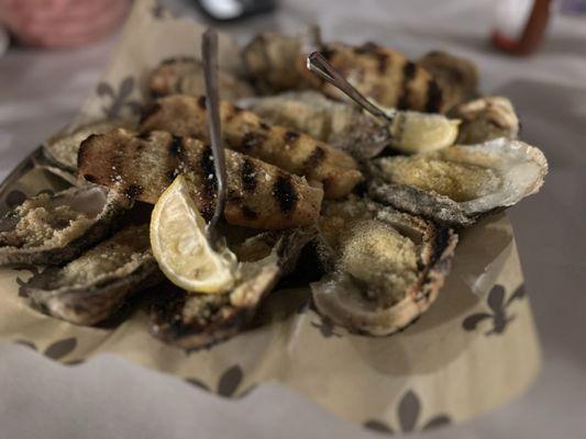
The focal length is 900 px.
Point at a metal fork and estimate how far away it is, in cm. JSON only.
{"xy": [214, 127], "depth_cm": 46.8}
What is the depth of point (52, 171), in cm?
54.1
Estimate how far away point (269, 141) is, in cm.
53.5
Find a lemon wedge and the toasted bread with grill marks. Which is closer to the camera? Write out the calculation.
Lemon wedge: pixel (188, 245), depth ≈ 45.3 cm
Toasted bread with grill marks: pixel (195, 161), depth ≈ 50.1 cm
Depths: 45.3 < 50.1
Answer: lemon wedge
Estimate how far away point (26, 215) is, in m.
0.491
